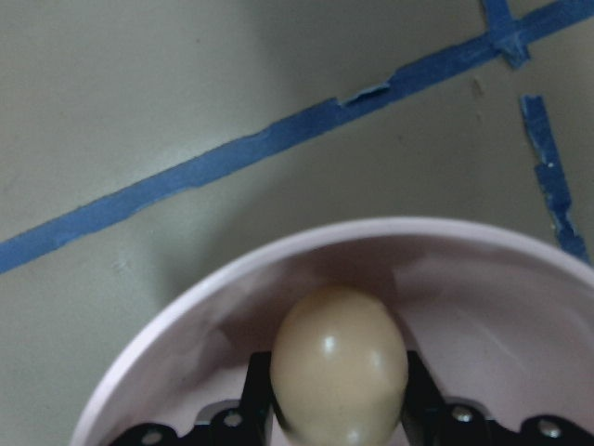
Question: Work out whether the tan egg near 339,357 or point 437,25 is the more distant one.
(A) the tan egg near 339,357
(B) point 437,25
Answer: B

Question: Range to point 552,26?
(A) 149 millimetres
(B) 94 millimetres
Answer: A

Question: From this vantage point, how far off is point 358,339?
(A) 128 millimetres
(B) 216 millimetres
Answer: A

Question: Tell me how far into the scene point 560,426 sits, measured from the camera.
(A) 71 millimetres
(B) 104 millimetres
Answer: B

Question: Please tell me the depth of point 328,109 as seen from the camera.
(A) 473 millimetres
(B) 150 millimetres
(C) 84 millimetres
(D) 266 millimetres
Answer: B

